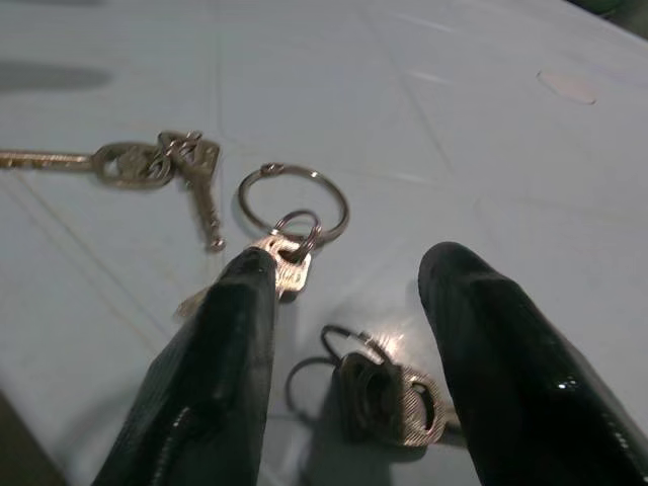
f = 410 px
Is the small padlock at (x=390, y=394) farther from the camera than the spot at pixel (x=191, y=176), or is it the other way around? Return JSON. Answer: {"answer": "spot at pixel (x=191, y=176)"}
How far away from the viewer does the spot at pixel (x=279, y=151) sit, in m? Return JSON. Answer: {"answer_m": 0.165}
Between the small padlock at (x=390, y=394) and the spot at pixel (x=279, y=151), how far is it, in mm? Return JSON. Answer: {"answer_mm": 102}
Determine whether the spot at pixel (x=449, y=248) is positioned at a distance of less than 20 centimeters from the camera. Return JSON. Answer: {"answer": true}
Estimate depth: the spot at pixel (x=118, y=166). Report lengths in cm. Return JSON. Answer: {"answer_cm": 13.6}
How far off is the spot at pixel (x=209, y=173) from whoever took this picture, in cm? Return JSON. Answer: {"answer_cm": 14.4}
